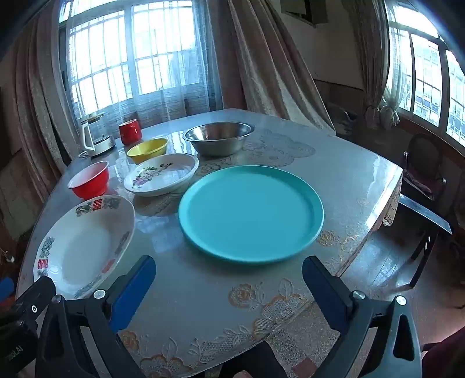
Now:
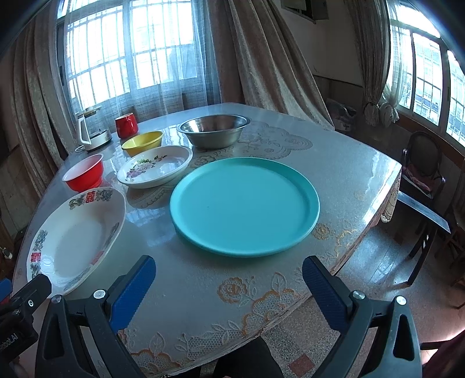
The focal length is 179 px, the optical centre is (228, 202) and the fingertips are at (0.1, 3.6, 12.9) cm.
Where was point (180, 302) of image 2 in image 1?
[191, 308]
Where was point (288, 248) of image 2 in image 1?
[294, 255]
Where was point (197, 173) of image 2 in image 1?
[204, 181]
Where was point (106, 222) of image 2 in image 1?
[115, 231]
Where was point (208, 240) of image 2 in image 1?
[217, 248]
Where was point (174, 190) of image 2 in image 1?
[182, 198]
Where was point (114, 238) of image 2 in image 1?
[125, 247]
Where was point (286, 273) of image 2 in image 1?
[293, 279]
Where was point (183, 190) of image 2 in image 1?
[190, 199]
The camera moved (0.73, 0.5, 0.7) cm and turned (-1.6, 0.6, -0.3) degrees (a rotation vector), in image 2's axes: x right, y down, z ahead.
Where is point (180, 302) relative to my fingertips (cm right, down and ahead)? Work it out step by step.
Same point in image 1: (191, 308)
Lens distortion: too large to triangulate
Estimated depth: about 14.3 cm
Right of the camera: about -4.5 cm
Down from the camera: about 9.2 cm
Offset = (right, down, depth) - fingertips = (-4.5, 9.2, 14.3) - (0.1, 3.6, 12.9) = (-4.6, 5.6, 1.4) cm
Between the fingers? no
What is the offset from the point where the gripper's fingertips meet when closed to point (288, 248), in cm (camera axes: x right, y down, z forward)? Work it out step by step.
Same point in image 1: (294, 255)
Lens distortion: small
With the camera's turn undone = (294, 255) rotated by (1.6, -0.6, 0.3) degrees = (291, 250)
Shift in x = 291 - 288 = 3 px, too small to triangulate
Estimated depth: about 16.9 cm
Right of the camera: about 6.0 cm
Down from the camera: about 4.5 cm
Offset = (right, down, depth) - fingertips = (6.0, 4.5, 16.9) - (0.1, 3.6, 12.9) = (5.9, 0.9, 4.0) cm
Between the fingers? no
